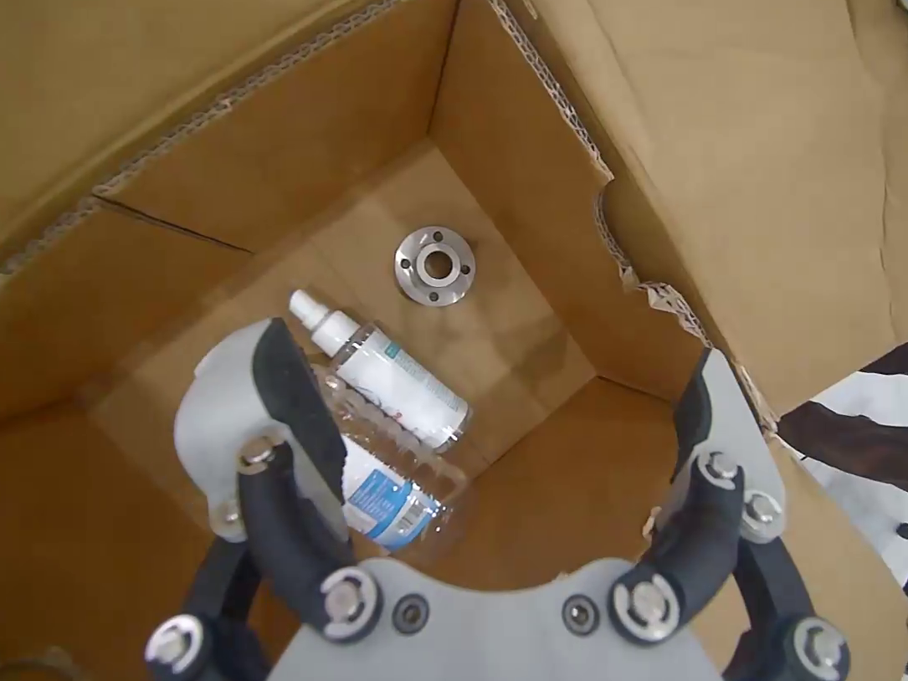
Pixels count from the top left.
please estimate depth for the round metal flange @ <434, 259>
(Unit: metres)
0.274 metres, roughly.
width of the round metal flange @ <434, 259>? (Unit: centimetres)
About 5.7 centimetres, judging by the image.
